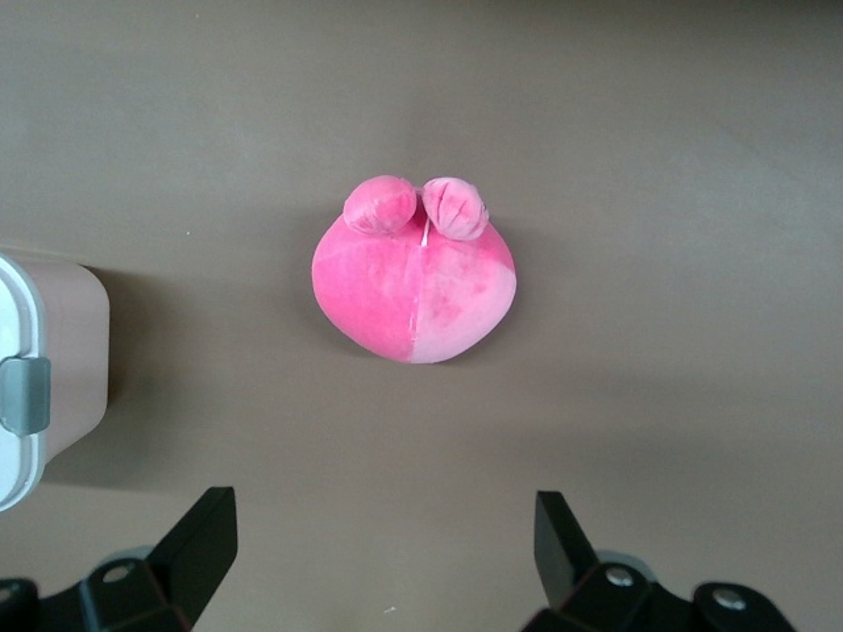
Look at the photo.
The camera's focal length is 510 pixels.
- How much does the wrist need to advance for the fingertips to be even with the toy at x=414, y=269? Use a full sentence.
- The along-axis distance from the fingertips to the toy at x=414, y=269 works out to 10.2 inches.
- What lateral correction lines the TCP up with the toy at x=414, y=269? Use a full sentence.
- Measured left/right from the fingertips, the toy at x=414, y=269 sits 0.2 inches right.
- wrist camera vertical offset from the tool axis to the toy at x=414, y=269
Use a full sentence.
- Relative to where the jaws point in the wrist view, the toy at x=414, y=269 is 2.7 inches up.
